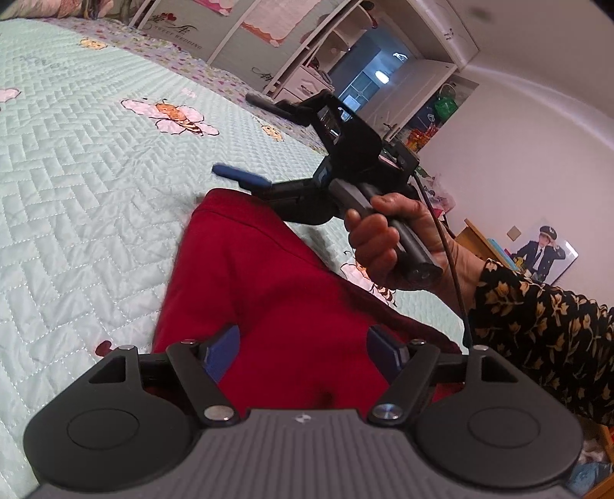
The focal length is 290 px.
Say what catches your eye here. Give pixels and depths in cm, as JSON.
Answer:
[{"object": "red garment", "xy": [276, 292], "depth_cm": 20.2}, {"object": "mint quilted bedspread", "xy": [77, 215], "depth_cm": 14.8}]

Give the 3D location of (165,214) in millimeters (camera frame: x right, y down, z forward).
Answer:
(-110, -37, 213)

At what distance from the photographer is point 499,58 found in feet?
5.700

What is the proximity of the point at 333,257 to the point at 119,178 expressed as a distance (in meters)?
0.266

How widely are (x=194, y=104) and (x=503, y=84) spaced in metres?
2.631

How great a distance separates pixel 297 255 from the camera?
248mm

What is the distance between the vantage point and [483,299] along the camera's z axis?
0.274 meters

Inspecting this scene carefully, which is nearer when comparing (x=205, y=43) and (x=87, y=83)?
(x=87, y=83)

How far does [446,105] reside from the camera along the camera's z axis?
6.997 ft

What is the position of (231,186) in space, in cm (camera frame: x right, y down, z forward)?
(-8.3, -8.7, 32.6)

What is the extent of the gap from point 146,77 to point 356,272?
0.565m

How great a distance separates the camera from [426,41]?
203.4 cm

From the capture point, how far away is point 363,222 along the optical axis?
0.256 m

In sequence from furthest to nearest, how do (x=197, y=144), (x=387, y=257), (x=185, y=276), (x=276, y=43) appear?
(x=276, y=43) → (x=197, y=144) → (x=387, y=257) → (x=185, y=276)

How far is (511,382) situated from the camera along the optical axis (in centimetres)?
6.5

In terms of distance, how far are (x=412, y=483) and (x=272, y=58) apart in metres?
2.419

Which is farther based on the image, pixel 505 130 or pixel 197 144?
pixel 505 130

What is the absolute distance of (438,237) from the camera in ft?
0.895
